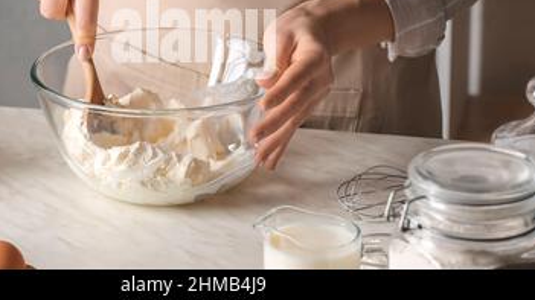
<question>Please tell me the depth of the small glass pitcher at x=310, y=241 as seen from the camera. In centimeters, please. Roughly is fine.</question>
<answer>162 cm.</answer>
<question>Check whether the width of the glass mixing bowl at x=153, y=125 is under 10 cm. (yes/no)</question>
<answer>No.</answer>
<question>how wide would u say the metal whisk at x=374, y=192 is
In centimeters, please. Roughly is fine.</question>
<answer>7 cm.</answer>
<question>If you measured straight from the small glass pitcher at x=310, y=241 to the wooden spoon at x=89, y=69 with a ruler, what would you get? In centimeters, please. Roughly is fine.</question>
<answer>35 cm.</answer>
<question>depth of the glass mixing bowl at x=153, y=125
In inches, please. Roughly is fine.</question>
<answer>73 in.</answer>
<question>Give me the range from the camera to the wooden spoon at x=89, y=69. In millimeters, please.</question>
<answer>1874 mm.</answer>
